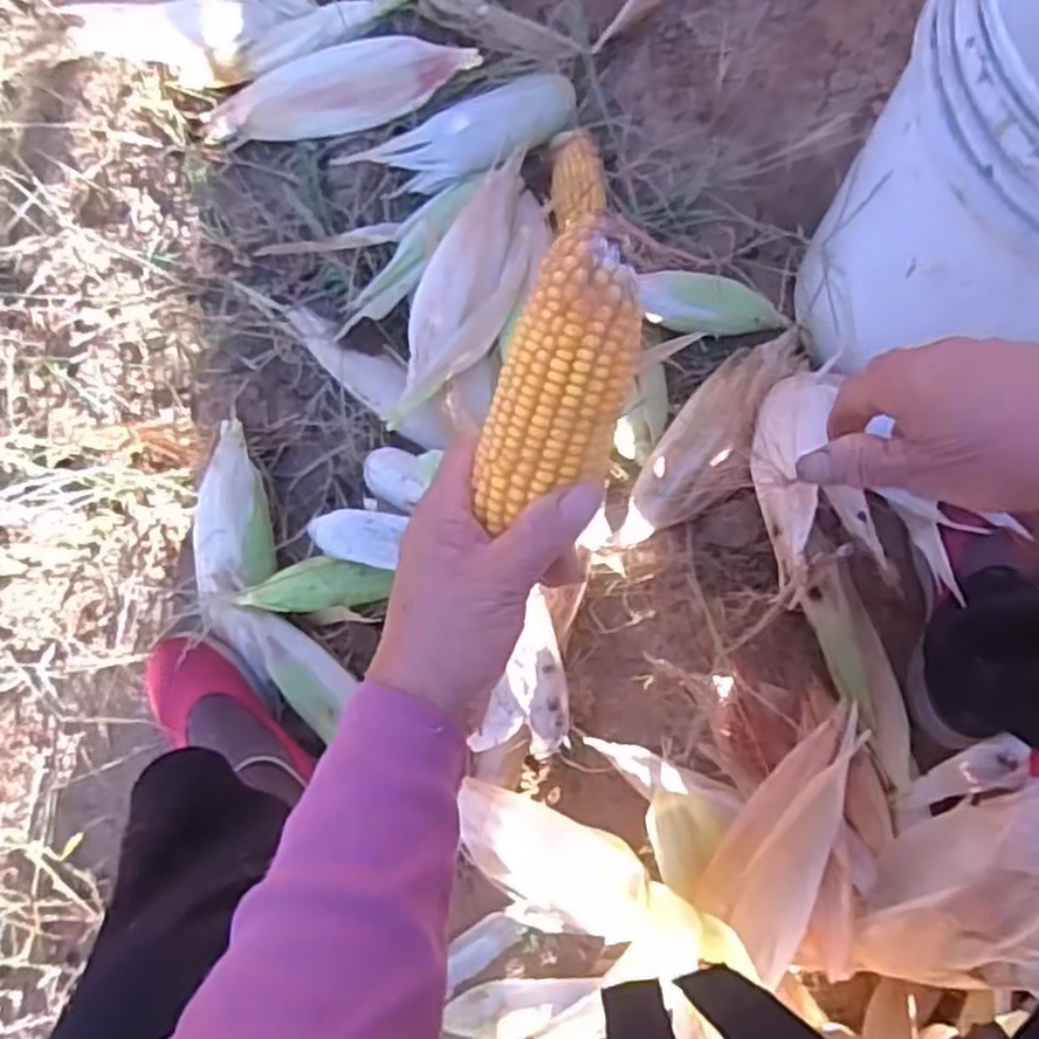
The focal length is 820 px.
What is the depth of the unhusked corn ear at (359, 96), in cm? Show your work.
Endpoints: (205, 126), (482, 57)
Actual span ≈ 28.0 cm
Span in pixels = √((482 − 205)² + (126 − 57)²) = 285 px
Depth = focal length × actual span / span in pixels = 820 × 28.0 / 285 = 80.6 cm
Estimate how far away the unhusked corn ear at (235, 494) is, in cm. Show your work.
Endpoints: (224, 420), (243, 589)
Actual span ≈ 16.1 cm
Span in pixels = √((243 − 224)² + (589 − 420)²) = 170 px
Depth = focal length × actual span / span in pixels = 820 × 16.1 / 170 = 77.7 cm
